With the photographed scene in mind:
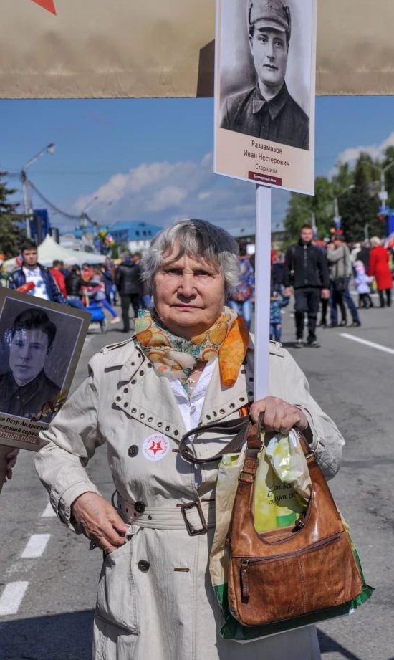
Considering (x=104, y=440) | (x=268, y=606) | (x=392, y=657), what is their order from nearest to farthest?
(x=268, y=606), (x=104, y=440), (x=392, y=657)

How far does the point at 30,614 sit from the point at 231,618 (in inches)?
102

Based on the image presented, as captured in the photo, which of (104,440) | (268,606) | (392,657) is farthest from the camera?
(392,657)

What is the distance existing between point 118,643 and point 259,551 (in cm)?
53

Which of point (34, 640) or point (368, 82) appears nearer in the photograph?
point (368, 82)

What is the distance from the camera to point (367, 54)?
9.61ft

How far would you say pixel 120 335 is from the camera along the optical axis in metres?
21.2

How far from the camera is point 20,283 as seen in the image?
41.4 feet

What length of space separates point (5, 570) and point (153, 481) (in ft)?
10.5

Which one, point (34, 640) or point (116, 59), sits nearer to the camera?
point (116, 59)

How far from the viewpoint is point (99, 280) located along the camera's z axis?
83.3 ft

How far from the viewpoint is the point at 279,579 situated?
2322mm

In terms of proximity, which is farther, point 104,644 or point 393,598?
point 393,598

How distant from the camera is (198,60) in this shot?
2871mm

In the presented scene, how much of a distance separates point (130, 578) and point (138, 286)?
18824mm

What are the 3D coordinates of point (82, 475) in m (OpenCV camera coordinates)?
(-0.34, 0.43, 2.66)

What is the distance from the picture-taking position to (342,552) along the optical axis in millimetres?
2409

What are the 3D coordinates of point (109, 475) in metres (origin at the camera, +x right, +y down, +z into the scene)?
(-0.71, 1.19, 7.32)

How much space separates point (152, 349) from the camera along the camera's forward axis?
2638 mm

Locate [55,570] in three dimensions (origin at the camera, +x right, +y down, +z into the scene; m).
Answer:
(-0.84, 1.42, 5.28)

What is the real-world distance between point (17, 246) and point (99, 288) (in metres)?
37.1

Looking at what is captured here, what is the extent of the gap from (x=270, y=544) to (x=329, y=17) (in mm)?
1669

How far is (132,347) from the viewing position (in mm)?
2699
